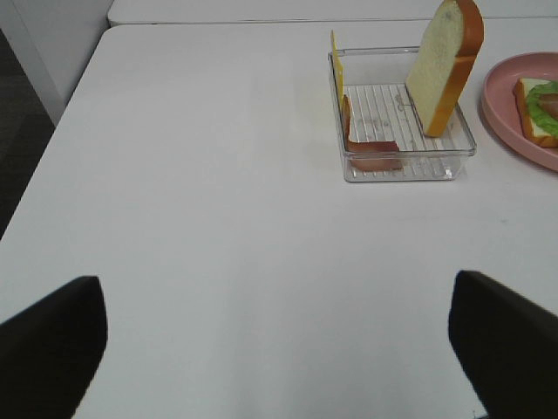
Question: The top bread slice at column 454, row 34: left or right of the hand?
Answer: right

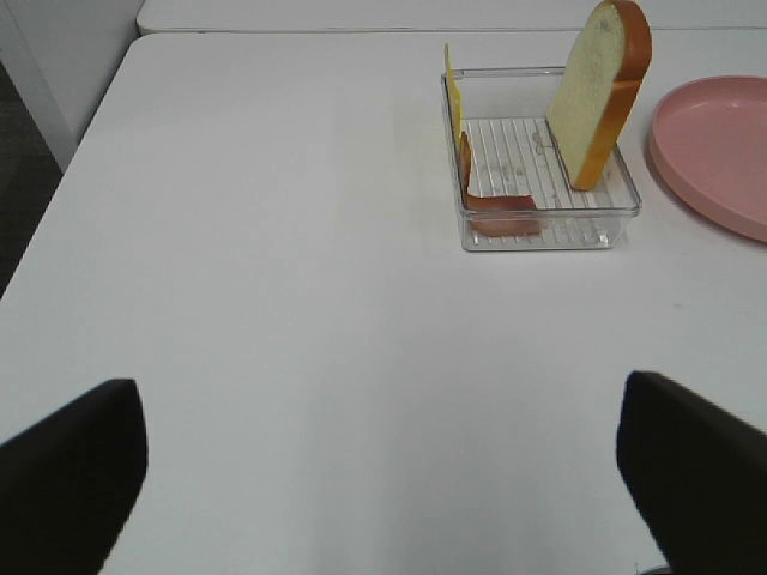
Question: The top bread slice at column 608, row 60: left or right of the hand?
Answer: right

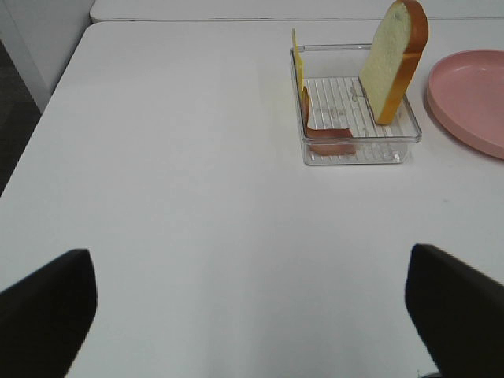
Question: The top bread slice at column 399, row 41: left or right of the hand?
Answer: right

